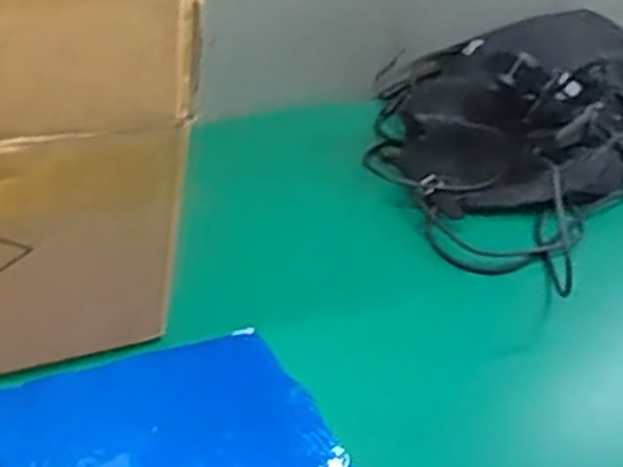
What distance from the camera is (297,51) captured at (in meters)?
0.924

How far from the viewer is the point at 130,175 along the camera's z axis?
524 mm

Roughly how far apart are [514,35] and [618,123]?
0.582 ft

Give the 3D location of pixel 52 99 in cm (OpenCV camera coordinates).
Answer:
(-15.2, -7.9, 47.1)

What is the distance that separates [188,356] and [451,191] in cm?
35.4

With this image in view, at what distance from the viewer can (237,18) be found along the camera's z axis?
86.2 cm

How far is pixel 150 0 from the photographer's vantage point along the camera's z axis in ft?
1.548

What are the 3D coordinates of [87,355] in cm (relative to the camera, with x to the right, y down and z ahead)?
(-16.6, 9.1, 58.9)

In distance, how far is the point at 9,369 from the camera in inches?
22.05

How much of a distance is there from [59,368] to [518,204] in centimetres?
49.4

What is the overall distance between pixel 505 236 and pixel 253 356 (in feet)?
1.033

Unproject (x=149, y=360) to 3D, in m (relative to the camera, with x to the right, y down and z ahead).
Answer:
(-0.124, 0.097, 0.609)

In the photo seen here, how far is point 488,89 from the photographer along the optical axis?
36.54 inches

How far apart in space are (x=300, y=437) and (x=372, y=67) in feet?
1.772

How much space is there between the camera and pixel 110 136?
49.9 cm

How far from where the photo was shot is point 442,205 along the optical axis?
84.2 cm

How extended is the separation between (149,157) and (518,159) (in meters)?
0.504

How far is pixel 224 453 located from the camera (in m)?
0.559
